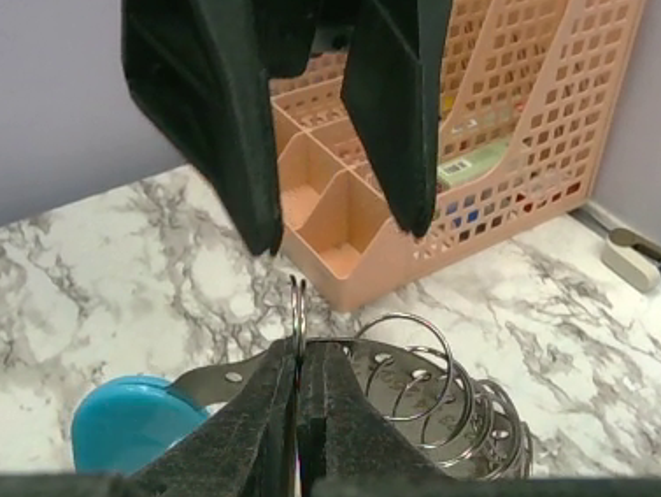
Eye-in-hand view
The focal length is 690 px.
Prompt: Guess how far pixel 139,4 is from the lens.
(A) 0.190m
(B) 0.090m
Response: A

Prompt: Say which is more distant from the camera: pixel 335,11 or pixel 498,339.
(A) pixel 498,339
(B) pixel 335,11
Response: A

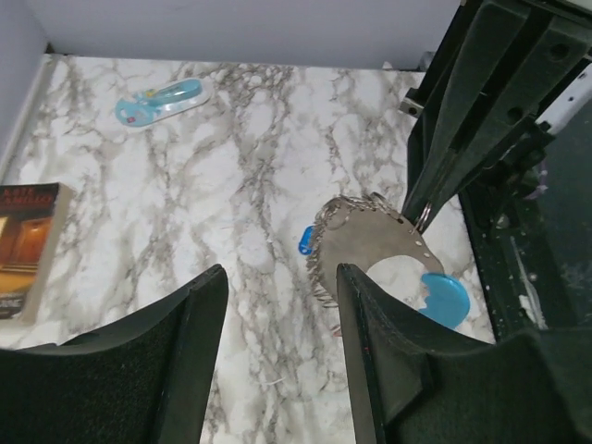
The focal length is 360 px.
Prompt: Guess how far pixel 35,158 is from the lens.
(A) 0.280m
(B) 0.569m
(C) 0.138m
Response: B

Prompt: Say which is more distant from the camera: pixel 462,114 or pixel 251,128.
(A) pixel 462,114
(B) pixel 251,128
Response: B

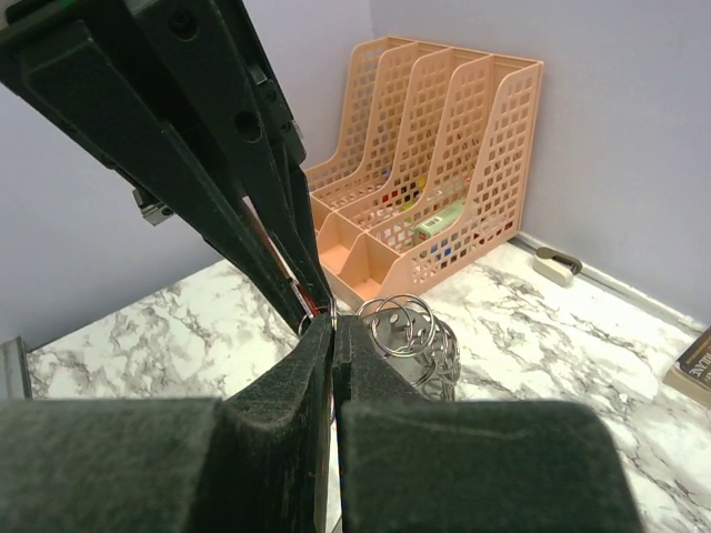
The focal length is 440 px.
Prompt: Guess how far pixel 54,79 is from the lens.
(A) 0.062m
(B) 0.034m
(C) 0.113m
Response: C

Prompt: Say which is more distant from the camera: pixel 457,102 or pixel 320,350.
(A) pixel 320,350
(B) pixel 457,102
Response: B

